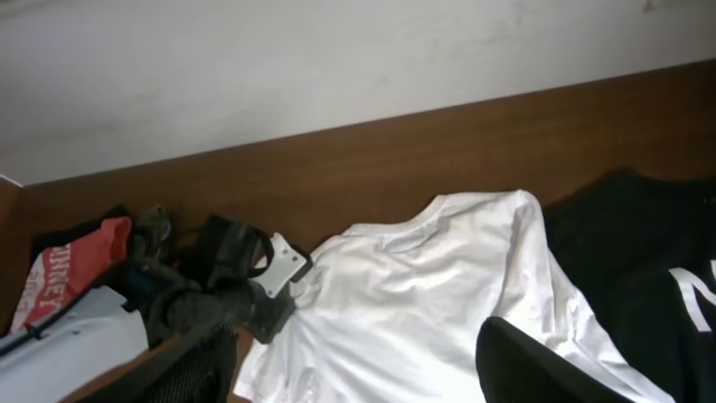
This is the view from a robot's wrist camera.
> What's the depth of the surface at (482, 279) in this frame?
That's 54.4 cm.
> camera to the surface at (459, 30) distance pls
58.7 cm from the camera.
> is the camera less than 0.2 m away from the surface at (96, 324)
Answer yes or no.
no
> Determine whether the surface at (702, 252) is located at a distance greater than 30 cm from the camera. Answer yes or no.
yes
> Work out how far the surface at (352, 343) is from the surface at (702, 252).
Looks like 49.8 cm.
